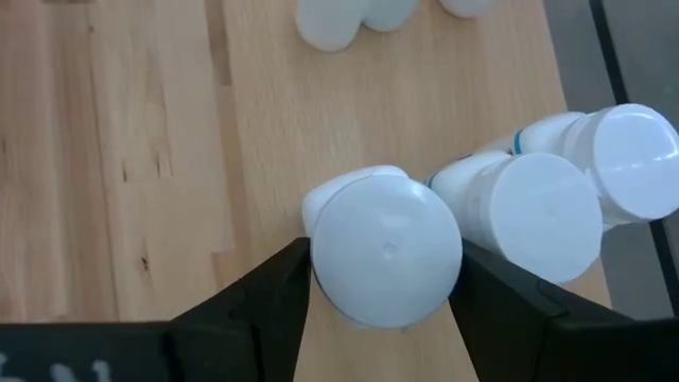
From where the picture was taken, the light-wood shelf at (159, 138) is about 0.298 metres away.
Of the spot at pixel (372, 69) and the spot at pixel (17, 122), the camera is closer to the spot at pixel (372, 69).
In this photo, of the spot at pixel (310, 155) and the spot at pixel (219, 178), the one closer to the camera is the spot at pixel (310, 155).
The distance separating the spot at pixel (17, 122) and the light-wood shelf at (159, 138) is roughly 0.106 metres.
